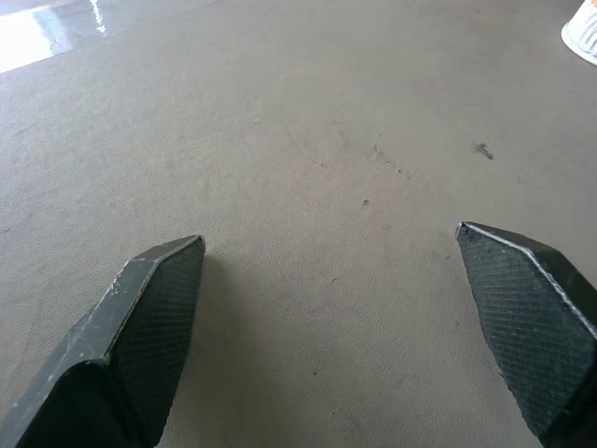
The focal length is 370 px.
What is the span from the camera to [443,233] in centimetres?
11.5

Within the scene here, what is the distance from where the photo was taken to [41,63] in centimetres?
14.8

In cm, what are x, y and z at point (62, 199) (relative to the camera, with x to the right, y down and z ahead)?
(-7.3, -0.8, 11.1)

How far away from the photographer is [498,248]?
0.270ft

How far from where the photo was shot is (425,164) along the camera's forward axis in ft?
0.43

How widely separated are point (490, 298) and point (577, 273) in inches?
0.82

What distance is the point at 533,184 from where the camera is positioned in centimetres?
13.0

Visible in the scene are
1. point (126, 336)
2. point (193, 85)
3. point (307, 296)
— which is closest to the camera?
point (126, 336)

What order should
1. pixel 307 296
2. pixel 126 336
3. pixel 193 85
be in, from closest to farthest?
1. pixel 126 336
2. pixel 307 296
3. pixel 193 85

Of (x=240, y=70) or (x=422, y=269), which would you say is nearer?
(x=422, y=269)

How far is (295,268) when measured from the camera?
10.5cm

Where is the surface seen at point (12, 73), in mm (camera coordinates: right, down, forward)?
(-114, -60, 144)

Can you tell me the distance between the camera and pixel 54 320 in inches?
3.42

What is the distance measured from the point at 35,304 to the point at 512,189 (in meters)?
0.15

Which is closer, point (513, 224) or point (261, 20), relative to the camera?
point (513, 224)

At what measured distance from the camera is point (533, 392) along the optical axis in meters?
0.07

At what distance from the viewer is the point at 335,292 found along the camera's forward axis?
0.10m

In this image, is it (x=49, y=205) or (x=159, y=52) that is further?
(x=159, y=52)

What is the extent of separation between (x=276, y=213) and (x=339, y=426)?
0.201ft

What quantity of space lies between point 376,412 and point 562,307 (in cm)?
4.7

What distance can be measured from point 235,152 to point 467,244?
8.0 centimetres

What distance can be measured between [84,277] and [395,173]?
3.95 inches

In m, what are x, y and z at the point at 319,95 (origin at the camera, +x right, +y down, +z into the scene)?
(0.008, -0.053, 0.150)
